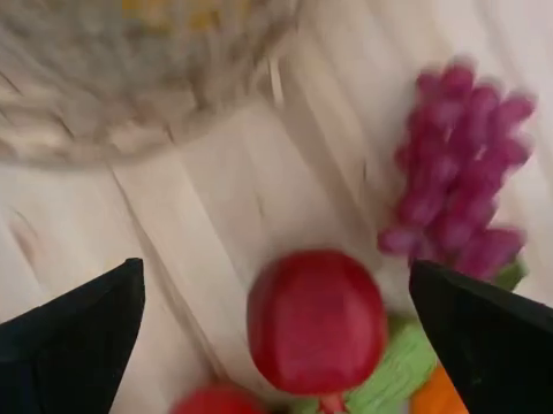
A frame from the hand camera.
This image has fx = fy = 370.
Q: If I push the purple grapes near (464, 173) from its right side, will it move toward the centre or away from the centre of the photo?
A: toward the centre
Q: Does a band rising from the image's bottom edge touch the purple grapes near (464, 173) before it touches the red apple?
A: no
Q: Counting the purple grapes near (464, 173) and the red apple, how many lie further right in the image than the red apple: one or none?
A: one
Q: To crop the purple grapes near (464, 173) out of the photo while keeping the red apple, which edge should you trim from: top or bottom?
A: top
